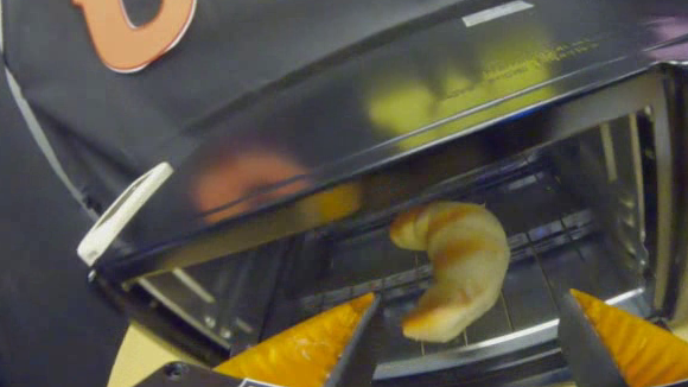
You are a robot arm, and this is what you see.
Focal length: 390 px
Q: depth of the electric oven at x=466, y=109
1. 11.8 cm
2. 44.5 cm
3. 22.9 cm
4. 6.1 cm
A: 1. 11.8 cm
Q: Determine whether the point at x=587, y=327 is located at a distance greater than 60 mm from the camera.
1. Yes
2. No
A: 1. Yes
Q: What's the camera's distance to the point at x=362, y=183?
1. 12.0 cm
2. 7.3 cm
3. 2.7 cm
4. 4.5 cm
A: 1. 12.0 cm
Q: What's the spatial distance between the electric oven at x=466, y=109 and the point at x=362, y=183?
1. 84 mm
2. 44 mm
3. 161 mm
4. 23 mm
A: 2. 44 mm
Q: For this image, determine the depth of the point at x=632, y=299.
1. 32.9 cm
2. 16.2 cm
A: 2. 16.2 cm
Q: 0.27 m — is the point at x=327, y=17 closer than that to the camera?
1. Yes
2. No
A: 2. No
